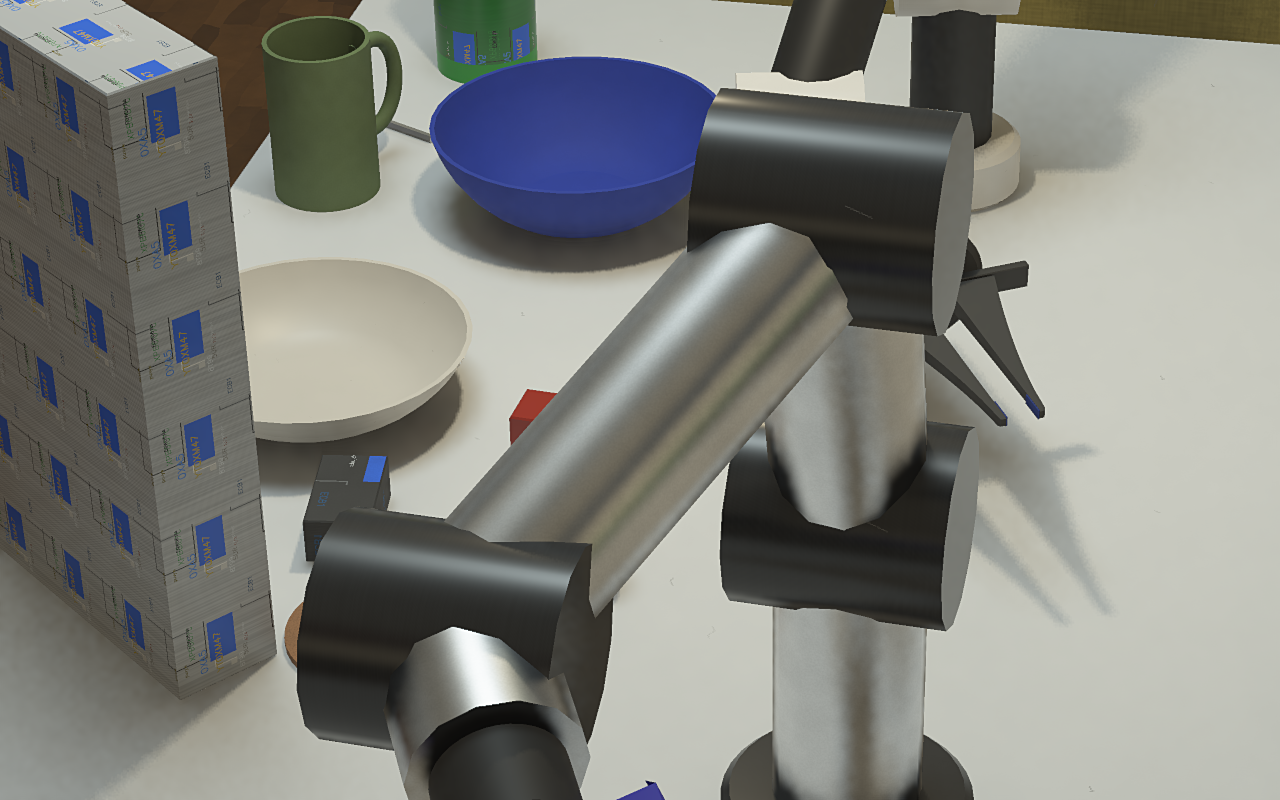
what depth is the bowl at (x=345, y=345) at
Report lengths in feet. 6.0
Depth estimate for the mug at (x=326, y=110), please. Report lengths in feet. 6.4
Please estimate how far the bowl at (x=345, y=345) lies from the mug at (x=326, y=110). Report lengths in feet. 0.6
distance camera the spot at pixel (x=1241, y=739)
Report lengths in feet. 5.0
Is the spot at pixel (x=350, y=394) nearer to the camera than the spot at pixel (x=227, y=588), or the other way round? spot at pixel (x=227, y=588)
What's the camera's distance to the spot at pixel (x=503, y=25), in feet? 6.9
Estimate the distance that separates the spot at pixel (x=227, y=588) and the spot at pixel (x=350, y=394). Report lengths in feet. 0.9
